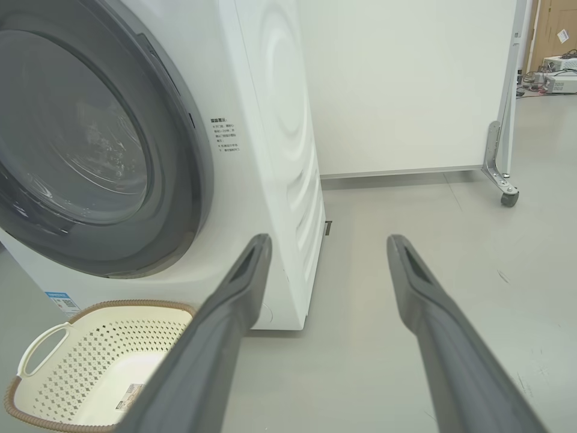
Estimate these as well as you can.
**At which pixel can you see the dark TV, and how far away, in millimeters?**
Not visible.

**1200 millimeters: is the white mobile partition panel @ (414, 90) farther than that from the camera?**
No.

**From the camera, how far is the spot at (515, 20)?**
776 millimeters.

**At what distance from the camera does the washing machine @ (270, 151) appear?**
483 millimeters.

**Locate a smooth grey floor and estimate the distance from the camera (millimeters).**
(564, 252), 687 millimeters

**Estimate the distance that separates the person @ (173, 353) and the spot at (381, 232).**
Not visible.

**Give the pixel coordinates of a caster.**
(509, 197)

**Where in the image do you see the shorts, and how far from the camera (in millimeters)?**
Not found.

